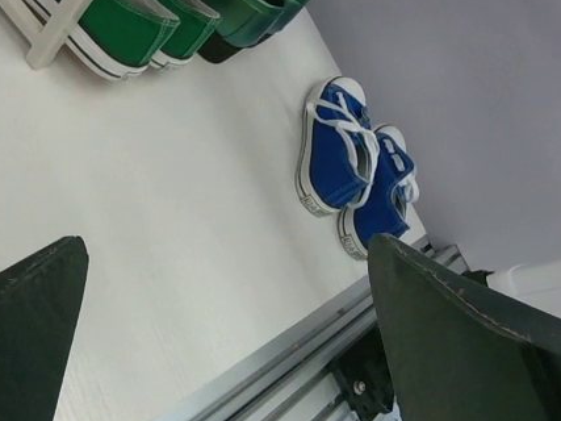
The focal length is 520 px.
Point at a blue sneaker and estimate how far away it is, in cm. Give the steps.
Location: (339, 154)
Opposite edges: (303, 143), (378, 152)
Span in the image = √((378 − 303)² + (152 − 143)²) = 76 px
True span ≈ 9.1 cm
Depth = focal length × true span / span in the image = 520 × 9.1 / 76 = 62.3 cm
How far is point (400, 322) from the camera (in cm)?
12.1
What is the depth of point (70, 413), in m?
0.341
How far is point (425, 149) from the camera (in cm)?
82.1
